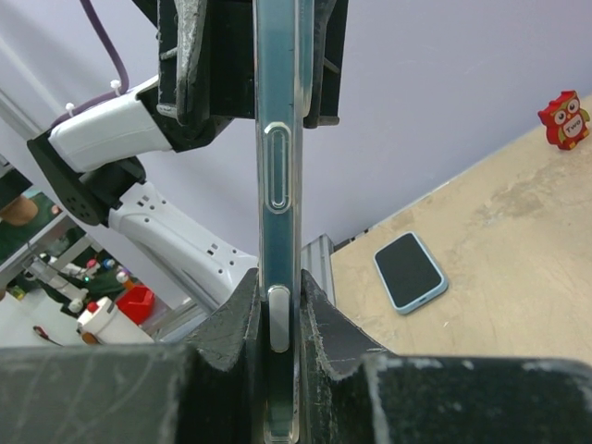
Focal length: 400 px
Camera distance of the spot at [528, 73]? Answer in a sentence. The spot at [528, 73] sits 671 mm from the camera.
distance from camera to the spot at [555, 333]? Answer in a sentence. The camera is separated from the spot at [555, 333] by 382 mm.
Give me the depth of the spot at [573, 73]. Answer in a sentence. Measured from the camera, the spot at [573, 73] is 669 mm away.
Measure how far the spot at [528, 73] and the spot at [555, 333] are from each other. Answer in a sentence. Measured in 3D, the distance from the spot at [528, 73] to the spot at [555, 333] is 475 mm.
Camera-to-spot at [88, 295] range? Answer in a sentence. By my estimate, the spot at [88, 295] is 1603 mm from the camera.
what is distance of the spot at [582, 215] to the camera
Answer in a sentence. From the lens, the spot at [582, 215] is about 466 mm away.
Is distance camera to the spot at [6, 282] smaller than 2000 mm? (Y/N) Y
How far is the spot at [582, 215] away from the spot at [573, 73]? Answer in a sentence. The estimated distance from the spot at [573, 73] to the spot at [582, 215] is 338 mm.
